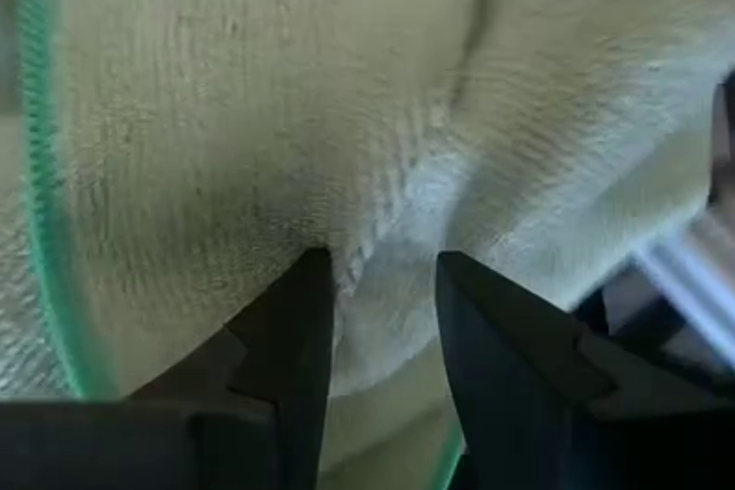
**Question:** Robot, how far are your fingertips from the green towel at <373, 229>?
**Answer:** 0.6 inches

